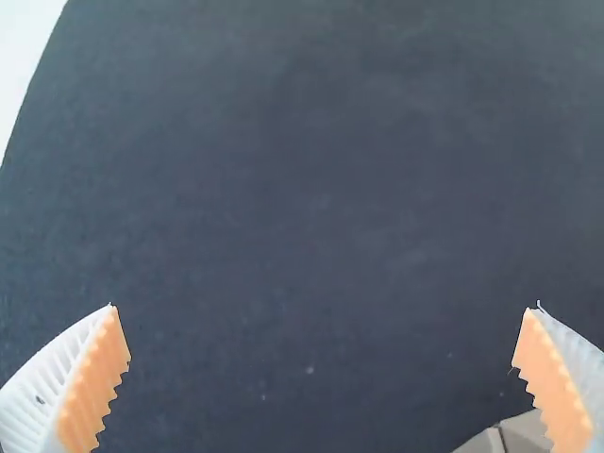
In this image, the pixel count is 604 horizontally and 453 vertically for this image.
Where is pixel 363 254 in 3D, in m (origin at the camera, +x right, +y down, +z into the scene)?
(0.028, 0.014, 0.389)

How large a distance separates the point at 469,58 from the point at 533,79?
0.258 ft

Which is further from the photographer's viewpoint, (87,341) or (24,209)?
(24,209)

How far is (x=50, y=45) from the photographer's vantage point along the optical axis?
0.553 meters

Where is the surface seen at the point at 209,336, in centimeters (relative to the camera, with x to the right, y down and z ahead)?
(-8.0, 6.9, 34.7)

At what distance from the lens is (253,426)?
1.026 feet

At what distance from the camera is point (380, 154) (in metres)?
0.446

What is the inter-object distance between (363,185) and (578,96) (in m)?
0.300

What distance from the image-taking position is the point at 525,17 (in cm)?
60.6

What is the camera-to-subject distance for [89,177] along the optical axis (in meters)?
0.423

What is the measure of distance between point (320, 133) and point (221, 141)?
0.291ft

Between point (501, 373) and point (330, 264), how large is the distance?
14.9cm

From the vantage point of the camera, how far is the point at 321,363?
339 mm

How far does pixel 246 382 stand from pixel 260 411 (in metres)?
0.022

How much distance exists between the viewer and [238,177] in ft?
1.398

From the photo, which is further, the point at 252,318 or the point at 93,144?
the point at 93,144

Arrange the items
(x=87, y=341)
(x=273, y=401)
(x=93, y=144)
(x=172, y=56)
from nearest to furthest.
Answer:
(x=87, y=341) → (x=273, y=401) → (x=93, y=144) → (x=172, y=56)

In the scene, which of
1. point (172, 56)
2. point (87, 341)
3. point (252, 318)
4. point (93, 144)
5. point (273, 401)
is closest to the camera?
point (87, 341)

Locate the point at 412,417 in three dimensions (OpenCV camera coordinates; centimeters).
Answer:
(5.7, 11.9, 31.9)

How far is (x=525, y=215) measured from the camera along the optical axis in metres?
0.414

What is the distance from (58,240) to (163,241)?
0.327 feet

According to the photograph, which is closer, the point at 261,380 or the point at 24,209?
the point at 261,380

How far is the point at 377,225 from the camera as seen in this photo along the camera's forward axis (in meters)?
0.404
